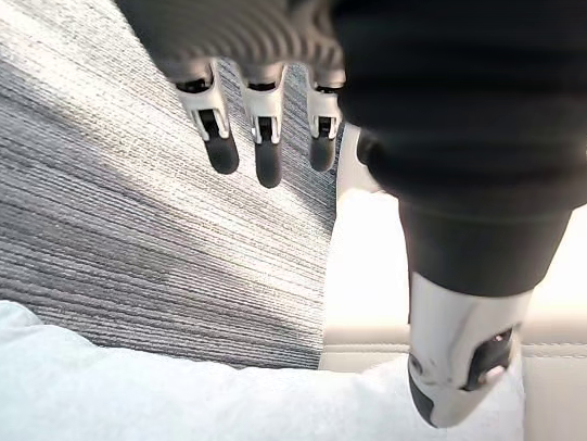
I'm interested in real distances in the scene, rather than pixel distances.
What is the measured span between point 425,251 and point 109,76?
36.7 centimetres

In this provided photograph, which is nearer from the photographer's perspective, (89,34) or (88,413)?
(88,413)

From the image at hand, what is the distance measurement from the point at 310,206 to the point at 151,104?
23.7 centimetres

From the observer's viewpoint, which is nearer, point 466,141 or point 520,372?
point 466,141

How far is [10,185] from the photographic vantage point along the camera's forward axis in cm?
26.0

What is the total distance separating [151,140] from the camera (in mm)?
346

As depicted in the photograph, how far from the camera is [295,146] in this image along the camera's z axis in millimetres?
503

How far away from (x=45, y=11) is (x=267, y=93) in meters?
0.29

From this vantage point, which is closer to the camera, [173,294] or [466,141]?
[466,141]

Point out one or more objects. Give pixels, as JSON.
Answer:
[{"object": "cushion", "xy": [179, 420]}]

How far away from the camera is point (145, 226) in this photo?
1.043 feet

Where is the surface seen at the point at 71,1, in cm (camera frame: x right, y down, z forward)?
(-20.3, -19.9, 33.2)

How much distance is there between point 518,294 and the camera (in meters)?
0.06

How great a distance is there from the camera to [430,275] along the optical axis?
6.2 centimetres

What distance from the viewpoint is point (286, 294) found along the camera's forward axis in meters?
0.41

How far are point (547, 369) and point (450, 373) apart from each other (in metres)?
0.18

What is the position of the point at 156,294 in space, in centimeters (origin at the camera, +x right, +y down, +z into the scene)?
(-12.6, 6.9, 30.9)

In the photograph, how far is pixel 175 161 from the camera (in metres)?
0.36
